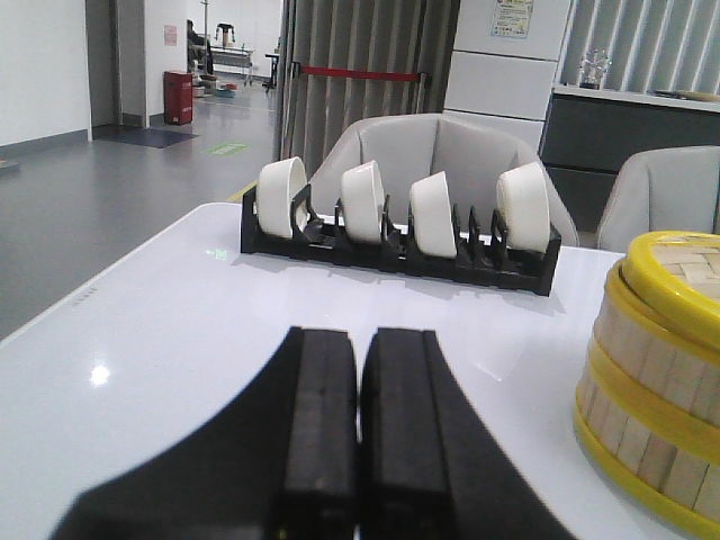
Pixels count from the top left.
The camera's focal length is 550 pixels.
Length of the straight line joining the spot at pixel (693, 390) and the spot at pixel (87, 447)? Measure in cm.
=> 38.9 centimetres
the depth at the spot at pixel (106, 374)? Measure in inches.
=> It's roughly 17.7 inches from the lens.
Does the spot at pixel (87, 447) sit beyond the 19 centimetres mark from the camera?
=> Yep.
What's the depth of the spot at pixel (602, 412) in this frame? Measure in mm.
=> It's 401 millimetres away.
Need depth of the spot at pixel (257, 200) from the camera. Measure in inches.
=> The camera is 28.1 inches from the spot at pixel (257, 200).
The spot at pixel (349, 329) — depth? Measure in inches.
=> Approximately 22.2 inches.
